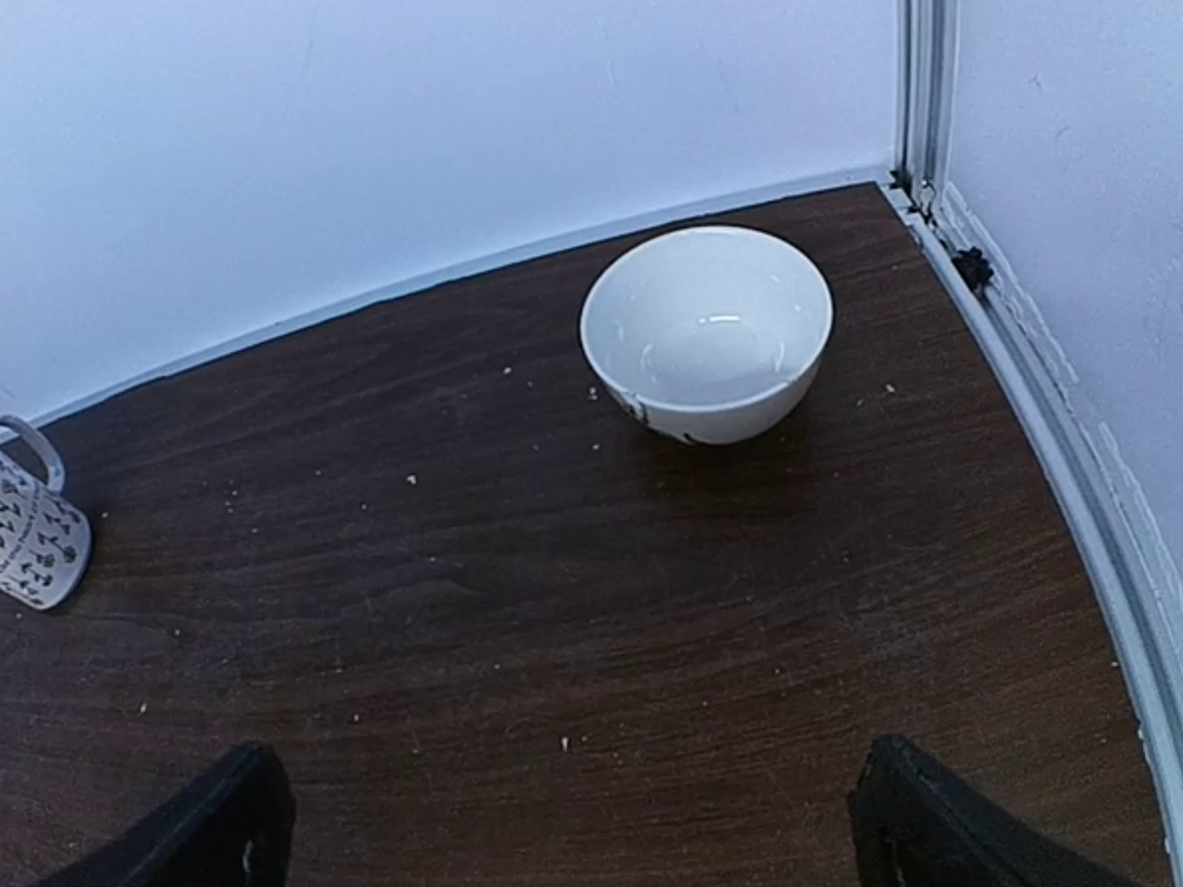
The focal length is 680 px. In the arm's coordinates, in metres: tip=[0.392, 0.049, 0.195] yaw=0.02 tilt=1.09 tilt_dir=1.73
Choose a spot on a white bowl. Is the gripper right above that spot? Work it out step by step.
White bowl: pixel (706, 333)
Going straight down, the gripper lands at: (695, 836)
Offset right in the picture ≈ 0.035 m
Offset up in the picture ≈ 0.244 m
Picture right, in the arm's axes = (cos(yaw), sin(yaw)) = (cos(0.02), sin(0.02)) = (1.000, 0.020)
Picture up, in the arm's axes = (-sin(yaw), cos(yaw)) = (-0.020, 1.000)
Move = offset right × picture right + offset up × picture up = 0.035 × (1.000, 0.020) + 0.244 × (-0.020, 1.000) = (0.030, 0.245) m
New position = tip + move = (0.392, 0.049) + (0.030, 0.245) = (0.422, 0.294) m
Length of the move = √(0.030² + 0.245²) = 0.247 m
Lined up (within 0.02 m)? 0.247 ≥ 0.02, so no
